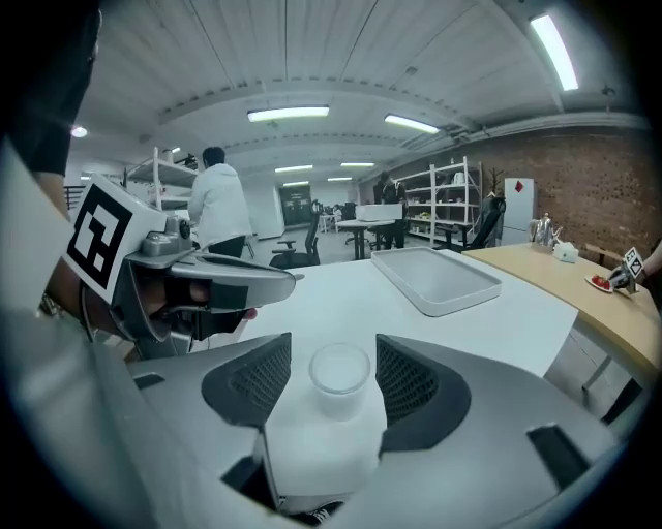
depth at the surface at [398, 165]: 17 feet
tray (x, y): [439, 277]
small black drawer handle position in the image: no small black drawer handle in view
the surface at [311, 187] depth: 18 feet
